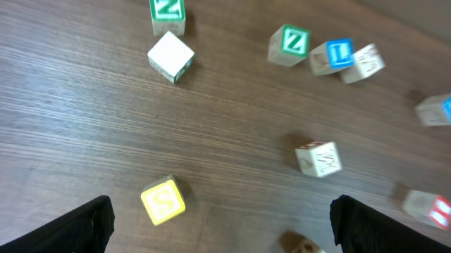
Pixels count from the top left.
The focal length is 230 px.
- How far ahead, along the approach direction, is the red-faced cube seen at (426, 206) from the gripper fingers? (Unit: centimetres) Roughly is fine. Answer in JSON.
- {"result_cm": 13}
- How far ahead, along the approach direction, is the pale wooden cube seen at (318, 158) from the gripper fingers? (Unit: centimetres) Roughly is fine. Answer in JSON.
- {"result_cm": 12}
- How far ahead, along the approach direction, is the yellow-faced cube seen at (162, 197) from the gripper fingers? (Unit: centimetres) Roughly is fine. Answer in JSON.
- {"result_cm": 8}
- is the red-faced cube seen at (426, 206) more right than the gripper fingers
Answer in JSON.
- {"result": true}
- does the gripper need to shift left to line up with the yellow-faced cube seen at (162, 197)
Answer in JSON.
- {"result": true}
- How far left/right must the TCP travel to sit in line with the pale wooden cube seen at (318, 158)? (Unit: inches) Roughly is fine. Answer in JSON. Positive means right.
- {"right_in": 4}
